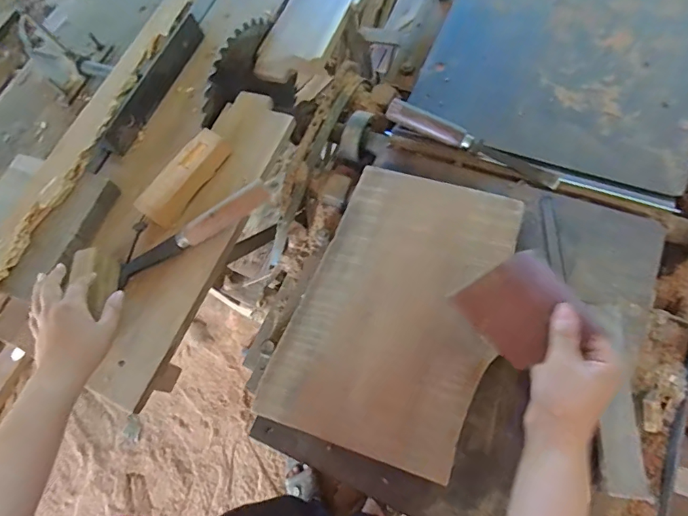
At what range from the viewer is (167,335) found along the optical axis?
22.00 inches

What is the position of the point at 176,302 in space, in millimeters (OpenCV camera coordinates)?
(-215, 57, 566)

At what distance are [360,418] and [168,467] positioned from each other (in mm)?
1043

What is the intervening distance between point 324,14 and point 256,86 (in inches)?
6.43

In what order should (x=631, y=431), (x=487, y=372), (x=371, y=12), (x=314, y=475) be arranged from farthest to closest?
(x=371, y=12) → (x=314, y=475) → (x=487, y=372) → (x=631, y=431)

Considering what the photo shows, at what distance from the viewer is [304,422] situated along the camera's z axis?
51.4 centimetres

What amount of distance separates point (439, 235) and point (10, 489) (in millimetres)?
518

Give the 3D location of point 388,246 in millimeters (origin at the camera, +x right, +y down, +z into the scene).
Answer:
(59, -16, 576)

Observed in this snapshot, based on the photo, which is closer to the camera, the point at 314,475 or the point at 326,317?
the point at 326,317

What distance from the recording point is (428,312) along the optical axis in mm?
545

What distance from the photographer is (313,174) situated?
2.343ft

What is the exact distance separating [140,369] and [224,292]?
21.6cm

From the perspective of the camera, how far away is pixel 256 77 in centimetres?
74.4

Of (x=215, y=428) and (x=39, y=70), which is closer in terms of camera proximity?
(x=39, y=70)

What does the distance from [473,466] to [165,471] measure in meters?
1.104

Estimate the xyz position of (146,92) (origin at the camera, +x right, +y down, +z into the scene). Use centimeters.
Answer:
(-30.9, -25.9, 69.0)

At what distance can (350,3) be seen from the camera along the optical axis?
0.724m

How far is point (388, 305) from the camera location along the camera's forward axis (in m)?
0.556

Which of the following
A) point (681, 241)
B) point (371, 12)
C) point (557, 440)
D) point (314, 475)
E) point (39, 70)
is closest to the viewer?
point (557, 440)

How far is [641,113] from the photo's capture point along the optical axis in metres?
0.627

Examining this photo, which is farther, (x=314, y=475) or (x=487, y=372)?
(x=314, y=475)

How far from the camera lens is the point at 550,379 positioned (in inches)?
14.35

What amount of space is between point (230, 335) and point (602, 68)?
1.082m
